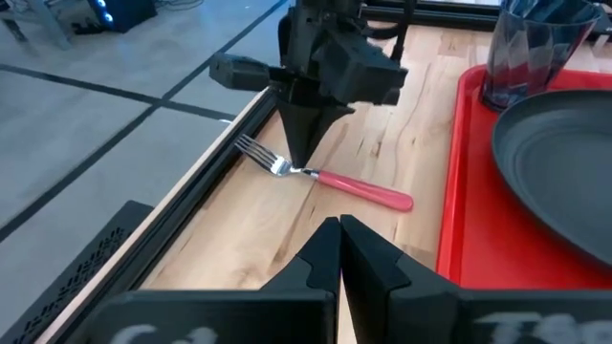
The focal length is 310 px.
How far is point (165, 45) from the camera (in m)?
2.521
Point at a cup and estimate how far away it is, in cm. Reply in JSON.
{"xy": [542, 28], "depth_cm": 30.7}
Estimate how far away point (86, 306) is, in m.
0.236
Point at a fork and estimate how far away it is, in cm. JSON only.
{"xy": [274, 163], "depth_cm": 34.7}
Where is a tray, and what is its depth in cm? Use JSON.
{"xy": [502, 252], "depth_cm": 26.0}
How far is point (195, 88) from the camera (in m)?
2.033
